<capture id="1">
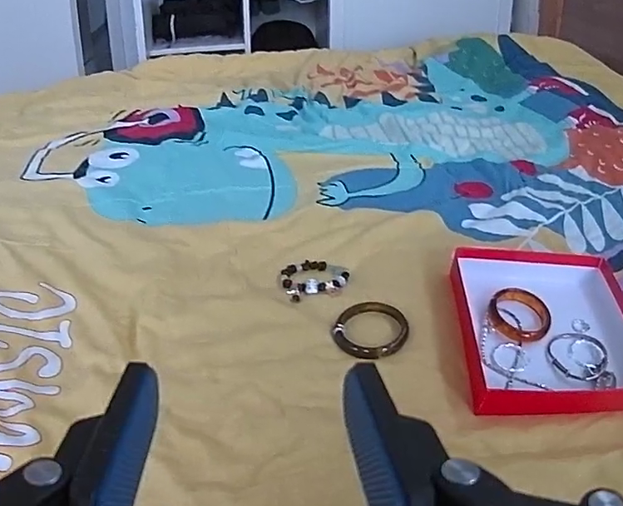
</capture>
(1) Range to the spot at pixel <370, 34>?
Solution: 1.71 m or so.
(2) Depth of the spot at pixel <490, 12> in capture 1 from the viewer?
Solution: The spot at pixel <490, 12> in capture 1 sits about 1.74 m away.
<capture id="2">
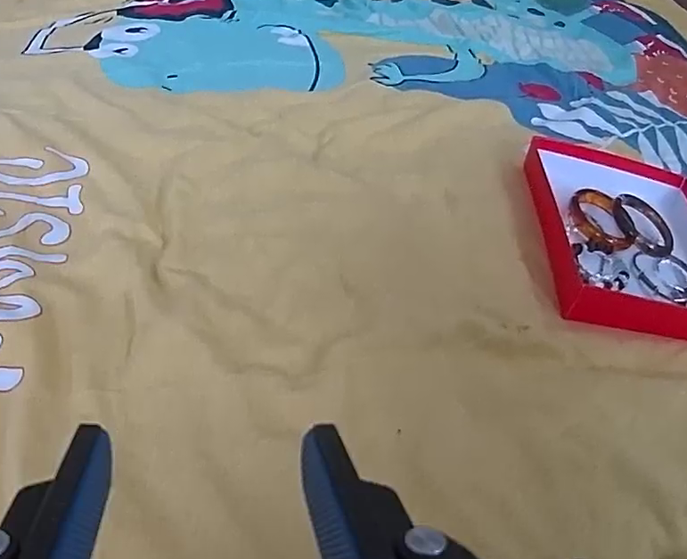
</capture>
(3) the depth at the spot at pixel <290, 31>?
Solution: The camera is 0.76 m from the spot at pixel <290, 31>.
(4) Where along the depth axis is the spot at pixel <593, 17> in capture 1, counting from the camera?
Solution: Roughly 1.29 m.
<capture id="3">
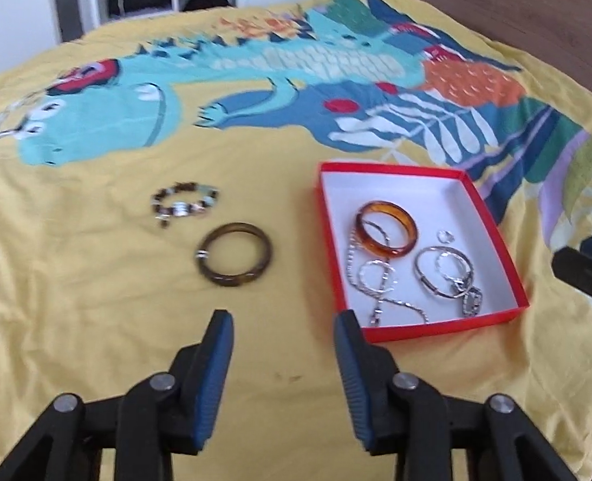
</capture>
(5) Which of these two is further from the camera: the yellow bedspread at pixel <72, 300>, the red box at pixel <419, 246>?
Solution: Probably the red box.
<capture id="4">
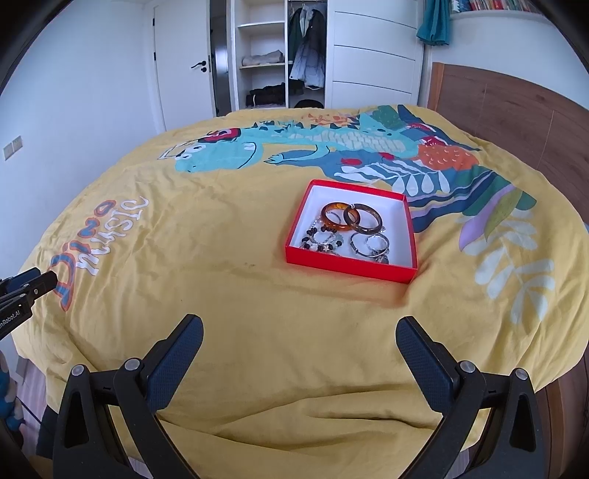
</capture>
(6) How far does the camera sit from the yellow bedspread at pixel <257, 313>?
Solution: It's roughly 0.29 m from the lens.
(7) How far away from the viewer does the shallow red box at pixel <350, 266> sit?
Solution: About 0.33 m from the camera.
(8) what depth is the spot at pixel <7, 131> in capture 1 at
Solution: Maybe 0.97 m.
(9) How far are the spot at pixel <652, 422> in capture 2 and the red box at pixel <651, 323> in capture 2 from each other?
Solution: Estimated: 0.09 m.
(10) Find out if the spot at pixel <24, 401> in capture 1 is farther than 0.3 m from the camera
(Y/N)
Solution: Y
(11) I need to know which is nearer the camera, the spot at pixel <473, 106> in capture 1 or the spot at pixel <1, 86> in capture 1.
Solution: The nearer one is the spot at pixel <473, 106> in capture 1.
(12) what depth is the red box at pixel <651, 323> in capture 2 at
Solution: Roughly 0.39 m.
